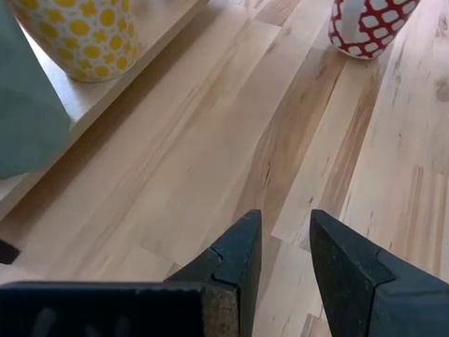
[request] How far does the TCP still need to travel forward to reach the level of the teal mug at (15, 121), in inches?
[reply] 2.9 in
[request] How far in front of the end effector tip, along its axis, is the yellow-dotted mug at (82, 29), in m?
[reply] 0.123 m
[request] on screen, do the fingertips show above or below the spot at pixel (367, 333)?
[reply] above
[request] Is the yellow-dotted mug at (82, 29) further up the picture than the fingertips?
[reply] yes
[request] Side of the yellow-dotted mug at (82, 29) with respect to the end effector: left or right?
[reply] left
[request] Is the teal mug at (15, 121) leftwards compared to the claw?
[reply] yes
